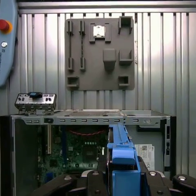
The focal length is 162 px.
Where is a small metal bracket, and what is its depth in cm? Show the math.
Pixel: (36, 102)
Opposite edges: (15, 102), (55, 104)
Size in the image = √((55 − 15)² + (104 − 102)²) = 40 px
Physical size ≈ 9.1 cm
Distance from the camera = focal length × physical size / size in the image = 162 × 9.1 / 40 = 36.9 cm
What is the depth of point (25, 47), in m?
0.498
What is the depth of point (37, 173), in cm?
48.2
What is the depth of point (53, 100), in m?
0.367
